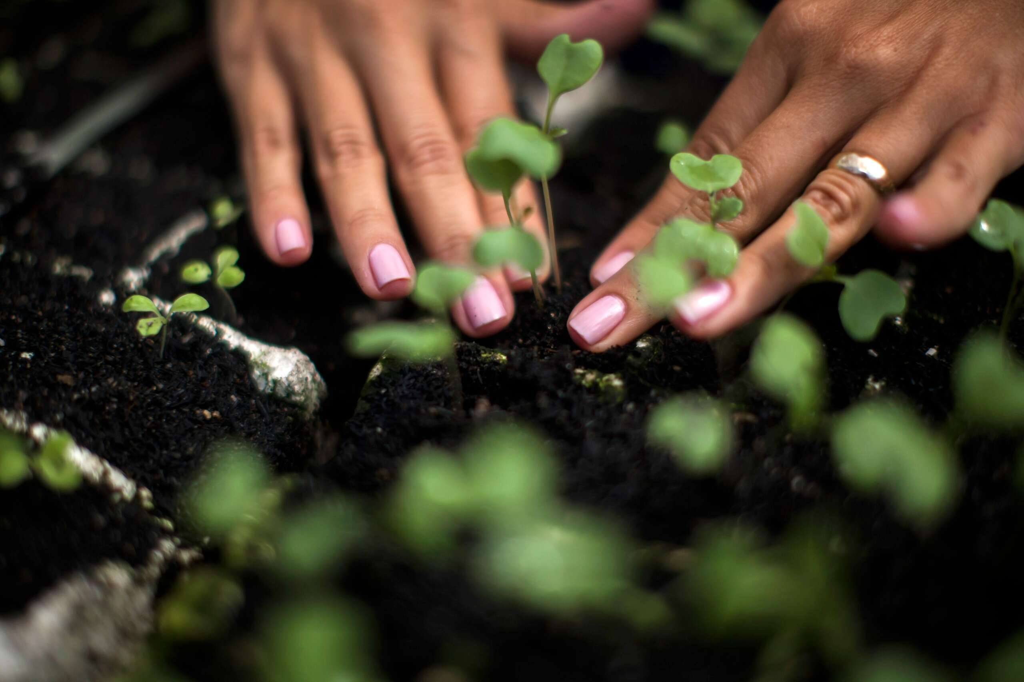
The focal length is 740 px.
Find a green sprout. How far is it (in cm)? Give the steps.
Pixel: (563, 80)
Edges: (559, 291), (567, 35)
Span in pixels = √((567 − 559)² + (291 − 35)²) = 256 px
Real span ≈ 7.4 cm
Distance from the camera = focal length × real span / span in pixels = 740 × 7.4 / 256 = 21.4 cm
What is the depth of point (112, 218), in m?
0.30
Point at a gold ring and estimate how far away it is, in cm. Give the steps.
Pixel: (865, 170)
Edges: (836, 155), (895, 186)
Span in pixels = √((895 − 836)² + (186 − 155)²) = 67 px
Real span ≈ 2.0 cm
Distance from the camera = focal length × real span / span in pixels = 740 × 2.0 / 67 = 22.1 cm
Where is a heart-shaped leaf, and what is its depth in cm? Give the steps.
Pixel: (869, 303)
Edges: (846, 332), (890, 276)
Span in pixels = √((890 − 846)² + (332 − 276)²) = 71 px
Real span ≈ 1.8 cm
Distance from the camera = focal length × real span / span in pixels = 740 × 1.8 / 71 = 18.8 cm
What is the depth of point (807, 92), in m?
0.24
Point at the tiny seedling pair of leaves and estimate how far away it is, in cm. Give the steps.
Pixel: (896, 460)
Edges: (842, 414), (951, 507)
Span in pixels = √((951 − 842)² + (507 − 414)²) = 143 px
Real span ≈ 3.1 cm
Distance from the camera = focal length × real span / span in pixels = 740 × 3.1 / 143 = 16.0 cm
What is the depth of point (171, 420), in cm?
22.4
